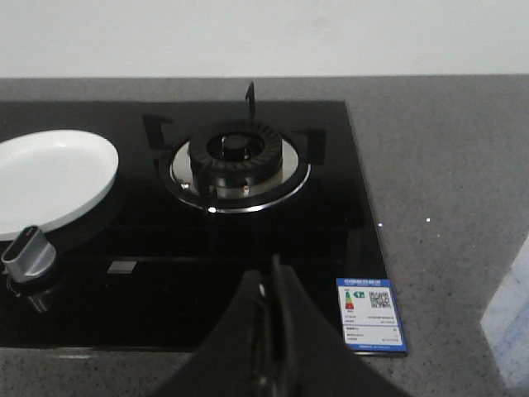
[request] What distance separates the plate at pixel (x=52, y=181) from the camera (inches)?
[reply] 18.4 in
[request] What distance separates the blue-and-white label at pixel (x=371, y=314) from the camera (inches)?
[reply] 13.0 in
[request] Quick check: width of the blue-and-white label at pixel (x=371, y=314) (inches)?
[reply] 1.9 in
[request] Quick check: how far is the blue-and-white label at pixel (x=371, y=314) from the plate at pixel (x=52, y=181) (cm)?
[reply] 37.1 cm
